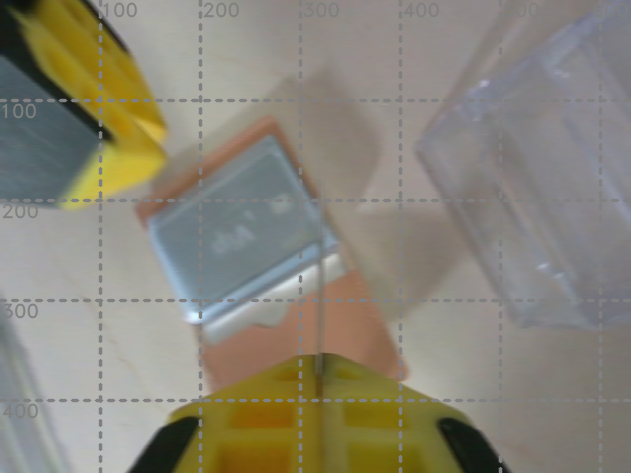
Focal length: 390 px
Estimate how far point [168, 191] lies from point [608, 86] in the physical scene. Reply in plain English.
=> Looks like 238 millimetres.
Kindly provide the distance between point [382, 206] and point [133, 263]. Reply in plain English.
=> That's roughly 160 millimetres.
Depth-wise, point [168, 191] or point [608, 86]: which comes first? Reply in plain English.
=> Point [608, 86] is nearer the lens.
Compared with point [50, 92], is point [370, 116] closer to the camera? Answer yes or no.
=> No.
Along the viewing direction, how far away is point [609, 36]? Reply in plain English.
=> Looks like 180 millimetres.
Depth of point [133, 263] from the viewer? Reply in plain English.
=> Looks like 246 millimetres.
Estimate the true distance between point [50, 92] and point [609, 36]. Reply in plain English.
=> About 230 millimetres.
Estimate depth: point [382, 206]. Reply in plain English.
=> Depth: 206 millimetres.
